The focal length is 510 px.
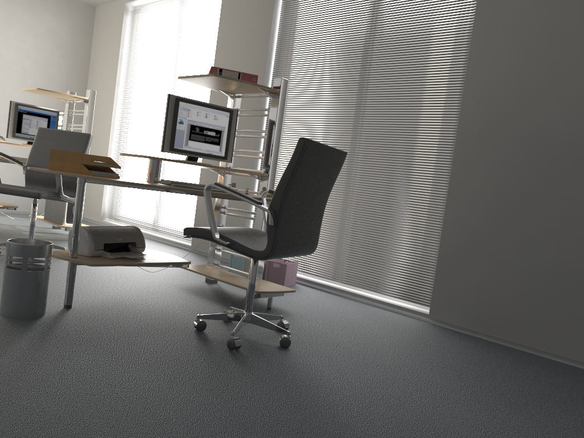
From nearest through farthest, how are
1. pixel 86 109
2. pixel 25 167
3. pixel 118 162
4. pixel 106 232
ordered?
pixel 106 232
pixel 25 167
pixel 86 109
pixel 118 162

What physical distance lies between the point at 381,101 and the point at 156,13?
11.8ft

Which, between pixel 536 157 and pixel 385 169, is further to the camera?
pixel 385 169

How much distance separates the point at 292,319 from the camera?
10.4 ft

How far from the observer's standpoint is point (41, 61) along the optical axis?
264 inches

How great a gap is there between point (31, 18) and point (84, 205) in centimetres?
250

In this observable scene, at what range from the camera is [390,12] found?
403 cm

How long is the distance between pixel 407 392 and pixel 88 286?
7.12 feet

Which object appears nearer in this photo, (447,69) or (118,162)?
(447,69)

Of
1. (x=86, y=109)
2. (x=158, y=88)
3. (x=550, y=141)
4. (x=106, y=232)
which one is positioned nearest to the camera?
(x=106, y=232)

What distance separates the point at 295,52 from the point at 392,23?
1.02m

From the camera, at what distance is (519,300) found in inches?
127

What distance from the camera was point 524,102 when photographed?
3254 mm

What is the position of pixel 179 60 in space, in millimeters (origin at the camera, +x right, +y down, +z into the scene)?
(-1309, -1855, 5907)

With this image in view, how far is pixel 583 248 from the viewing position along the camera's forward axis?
300cm

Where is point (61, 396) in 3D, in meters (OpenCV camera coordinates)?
(-0.78, 0.60, 1.72)

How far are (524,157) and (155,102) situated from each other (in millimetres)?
4604

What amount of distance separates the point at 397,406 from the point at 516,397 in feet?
2.22

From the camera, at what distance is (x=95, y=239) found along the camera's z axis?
2816 mm

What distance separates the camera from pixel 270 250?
93.2 inches

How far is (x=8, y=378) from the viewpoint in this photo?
180cm

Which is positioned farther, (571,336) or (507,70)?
(507,70)

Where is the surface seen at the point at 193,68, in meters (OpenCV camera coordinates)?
(-1.15, -1.76, 5.89)
